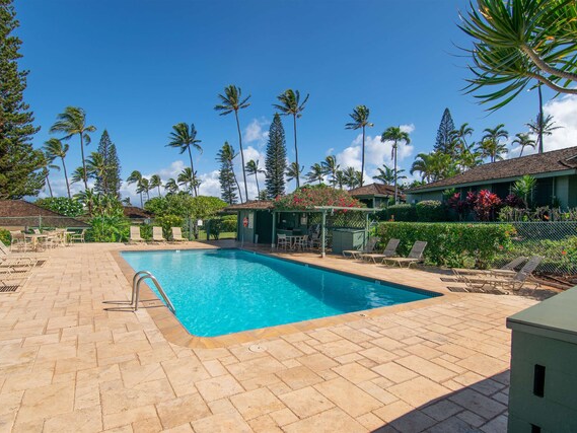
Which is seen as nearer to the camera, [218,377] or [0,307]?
[218,377]

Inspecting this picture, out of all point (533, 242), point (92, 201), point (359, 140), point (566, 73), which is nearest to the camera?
point (566, 73)

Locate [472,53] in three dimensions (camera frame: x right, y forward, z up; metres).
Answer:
(1.74, 3.11, 1.55)

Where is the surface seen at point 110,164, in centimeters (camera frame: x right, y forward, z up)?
(-2640, 4812, 767)

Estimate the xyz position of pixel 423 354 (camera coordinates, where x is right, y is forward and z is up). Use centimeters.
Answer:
(150, 366, -154)

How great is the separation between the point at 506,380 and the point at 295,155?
111 ft

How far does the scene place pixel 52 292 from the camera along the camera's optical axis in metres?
6.39

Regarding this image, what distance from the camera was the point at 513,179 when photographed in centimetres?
1550

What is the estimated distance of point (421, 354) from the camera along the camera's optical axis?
12.0ft

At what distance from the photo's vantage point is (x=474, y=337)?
4.23 metres

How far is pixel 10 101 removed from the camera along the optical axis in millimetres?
23642

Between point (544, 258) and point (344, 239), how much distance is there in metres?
7.09

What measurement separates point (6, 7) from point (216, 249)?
23809 millimetres

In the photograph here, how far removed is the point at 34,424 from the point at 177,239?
16.3 m

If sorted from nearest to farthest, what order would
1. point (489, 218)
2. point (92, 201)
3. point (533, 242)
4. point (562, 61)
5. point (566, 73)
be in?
point (566, 73), point (562, 61), point (533, 242), point (489, 218), point (92, 201)

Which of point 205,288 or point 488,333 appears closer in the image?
point 488,333

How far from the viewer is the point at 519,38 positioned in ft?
8.48

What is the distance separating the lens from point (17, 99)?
945 inches

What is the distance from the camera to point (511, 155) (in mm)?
46257

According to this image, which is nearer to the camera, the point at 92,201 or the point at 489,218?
the point at 489,218

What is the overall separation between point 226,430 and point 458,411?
1779 mm

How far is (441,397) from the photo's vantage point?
2.76 metres

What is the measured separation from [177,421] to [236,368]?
912 millimetres
